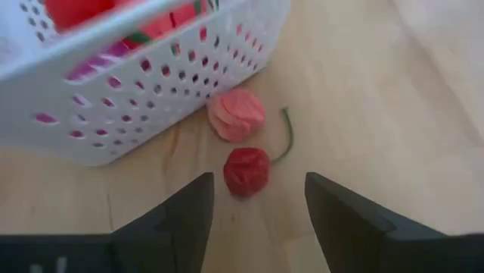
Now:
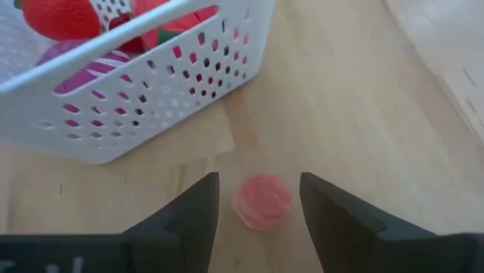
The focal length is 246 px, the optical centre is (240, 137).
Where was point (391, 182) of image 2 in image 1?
[383, 143]
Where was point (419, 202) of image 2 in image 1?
[409, 162]
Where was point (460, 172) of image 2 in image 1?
[445, 136]
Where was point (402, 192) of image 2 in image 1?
[394, 152]
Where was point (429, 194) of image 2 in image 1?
[418, 155]
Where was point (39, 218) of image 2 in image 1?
[20, 172]
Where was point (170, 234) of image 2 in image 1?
on the gripper
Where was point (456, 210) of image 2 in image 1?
[442, 169]
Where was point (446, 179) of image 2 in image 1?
[433, 141]
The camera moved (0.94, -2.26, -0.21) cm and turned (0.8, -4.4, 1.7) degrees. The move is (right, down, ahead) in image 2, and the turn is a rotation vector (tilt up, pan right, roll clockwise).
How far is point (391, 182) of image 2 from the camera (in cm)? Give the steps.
Match in image 1: (383, 143)
Lens distortion: small
Without the rotation = (383, 143) rotated by (-0.8, 4.4, -1.7) degrees = (410, 142)
Disparity in y = 142 - 182 = -40 px
Pixels from centre = 142 - 137 = 5 px
Depth = (focal length * move down - pixels from centre * move ahead) / disparity = (246 * (-2.26) - 5 * (-0.21)) / (-40) = (-555.96 - (-1.05)) / (-40) = -554.91 / (-40) = 13.9 cm
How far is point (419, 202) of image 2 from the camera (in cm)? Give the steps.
Match in image 1: (409, 162)
Lens distortion: small
Without the rotation = (409, 162) rotated by (-0.8, 4.4, -1.7) degrees = (439, 161)
Disparity in y = 161 - 202 = -41 px
Pixels from centre = 161 - 137 = 24 px
Depth = (focal length * move down - pixels from centre * move ahead) / disparity = (246 * (-2.26) - 24 * (-0.21)) / (-41) = (-555.96 - (-5.04)) / (-41) = -550.92 / (-41) = 13.4 cm
